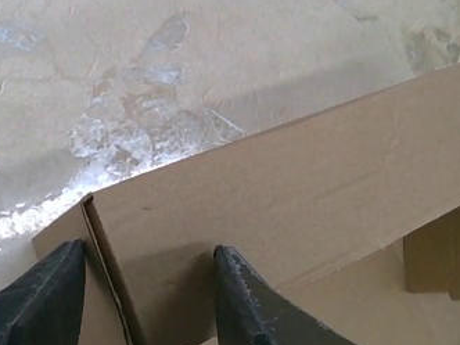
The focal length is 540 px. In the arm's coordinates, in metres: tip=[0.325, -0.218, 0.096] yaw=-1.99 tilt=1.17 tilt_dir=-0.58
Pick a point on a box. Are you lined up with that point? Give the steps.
Box: at (420, 186)
Going straight down, the gripper lands at: (148, 255)
Offset right in the picture ~ 0.097 m
Offset up in the picture ~ 0.028 m
Picture right, in the arm's axes = (cos(yaw), sin(yaw)) = (cos(-1.99), sin(-1.99)) = (-0.407, -0.913)
Picture up, in the arm's axes = (-sin(yaw), cos(yaw)) = (0.913, -0.407)
Move = offset right * picture right + offset up * picture up = 0.097 * (-0.407, -0.913) + 0.028 * (0.913, -0.407) = (-0.014, -0.100) m
Target = tip + move = (0.325, -0.218) + (-0.014, -0.100) = (0.311, -0.318) m
Length of the move = sqrt((-0.014)**2 + (-0.100)**2) = 0.101 m
Lined up (within 0.02 m)? 0.101 >= 0.02, so no
